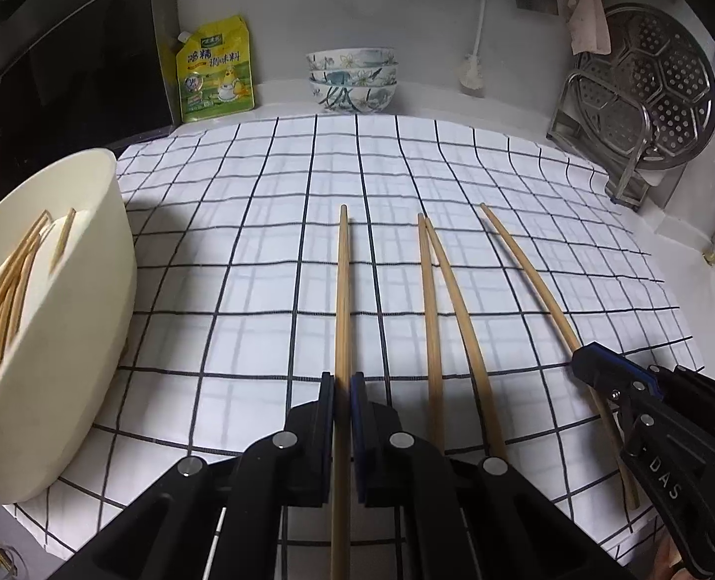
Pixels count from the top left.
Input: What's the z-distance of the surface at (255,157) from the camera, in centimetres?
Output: 27.7
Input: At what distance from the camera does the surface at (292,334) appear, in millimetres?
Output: 155
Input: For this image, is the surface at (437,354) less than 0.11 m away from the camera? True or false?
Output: False.
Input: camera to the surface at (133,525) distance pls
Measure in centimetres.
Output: 3.6
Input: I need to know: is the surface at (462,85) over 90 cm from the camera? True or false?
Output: False.
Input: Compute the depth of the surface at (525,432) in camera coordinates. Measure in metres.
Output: 0.126
